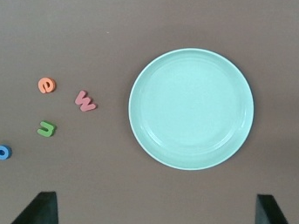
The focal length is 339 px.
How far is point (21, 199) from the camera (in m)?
0.598
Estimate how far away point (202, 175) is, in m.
0.578
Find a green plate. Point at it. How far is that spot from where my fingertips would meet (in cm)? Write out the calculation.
Where the fingertips would meet: pixel (159, 201), depth ~ 16.4 cm
Green plate: pixel (190, 110), depth ~ 55.6 cm
Ahead = object depth - fingertip depth = 55.6 - 16.4 = 39.2 cm
Right of the fingertips ~ 2.5 cm
Down from the fingertips ~ -0.8 cm
Straight-line distance = sqrt(ahead**2 + right**2 + down**2) = sqrt(39.2**2 + 2.5**2 + (-0.8)**2) = 39.3 cm
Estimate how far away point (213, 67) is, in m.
0.540
